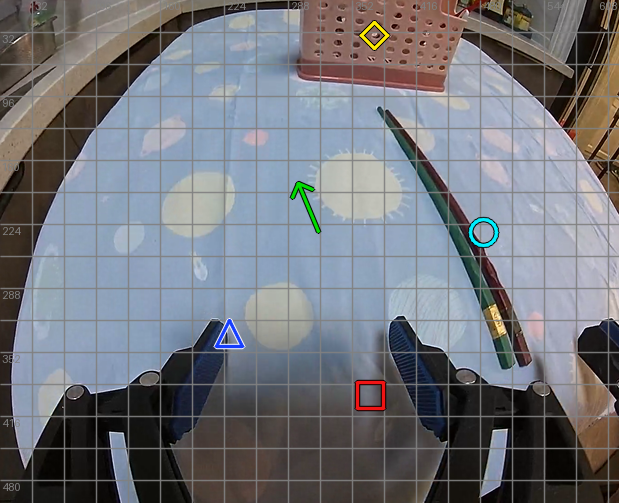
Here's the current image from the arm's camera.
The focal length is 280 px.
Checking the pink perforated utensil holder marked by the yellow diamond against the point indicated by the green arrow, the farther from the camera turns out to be the pink perforated utensil holder marked by the yellow diamond.
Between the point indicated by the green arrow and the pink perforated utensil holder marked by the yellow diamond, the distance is 19.7 cm.
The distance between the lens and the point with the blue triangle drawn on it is 13.2 cm.
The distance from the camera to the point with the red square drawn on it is 12.0 cm.
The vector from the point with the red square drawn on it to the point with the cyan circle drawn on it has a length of 13.4 cm.
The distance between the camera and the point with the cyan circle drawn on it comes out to 17.2 cm.
